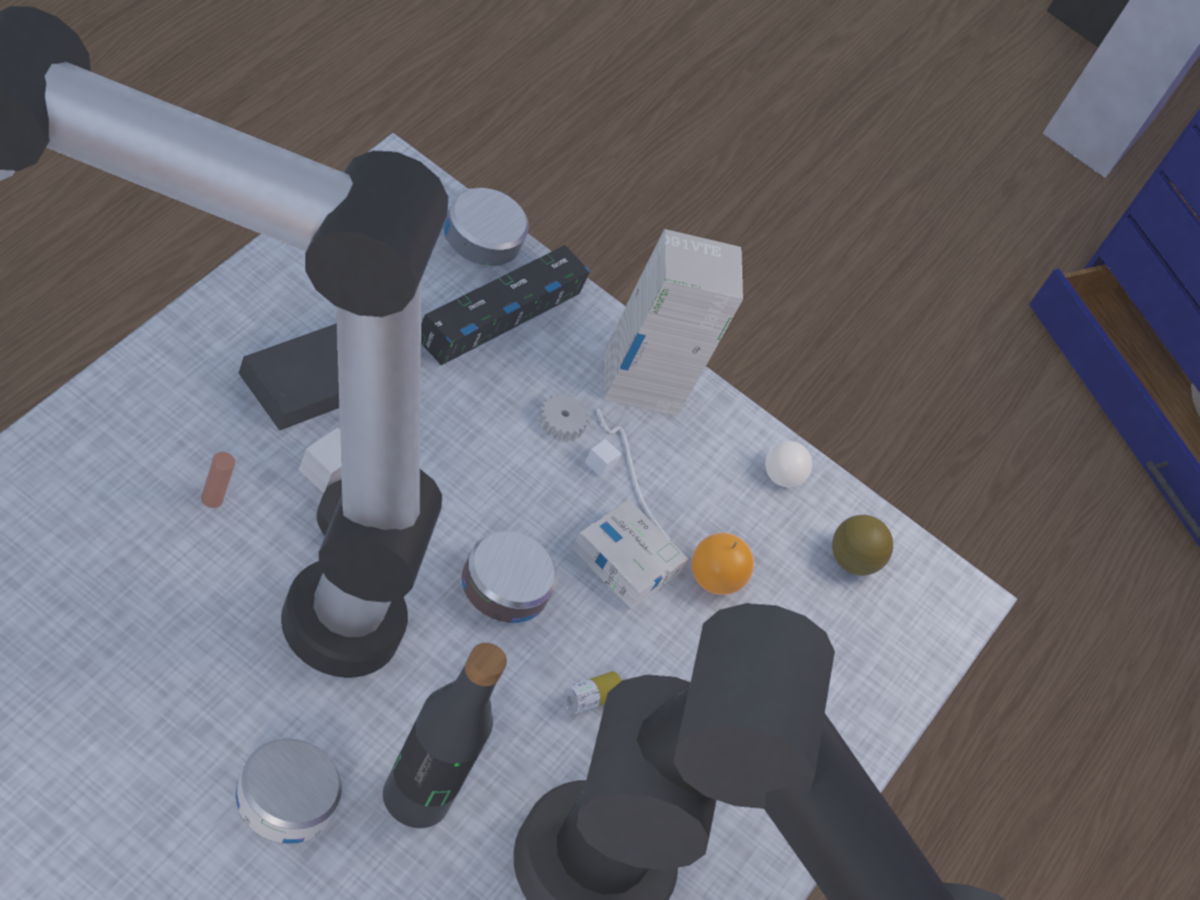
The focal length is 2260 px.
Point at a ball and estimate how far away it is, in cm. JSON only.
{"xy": [788, 464], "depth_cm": 226.1}
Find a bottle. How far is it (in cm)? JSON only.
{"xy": [445, 742], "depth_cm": 182.4}
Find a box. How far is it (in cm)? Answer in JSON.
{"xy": [672, 322], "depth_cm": 219.4}
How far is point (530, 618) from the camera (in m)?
2.090
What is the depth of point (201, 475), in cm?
208.0
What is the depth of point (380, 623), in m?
2.002
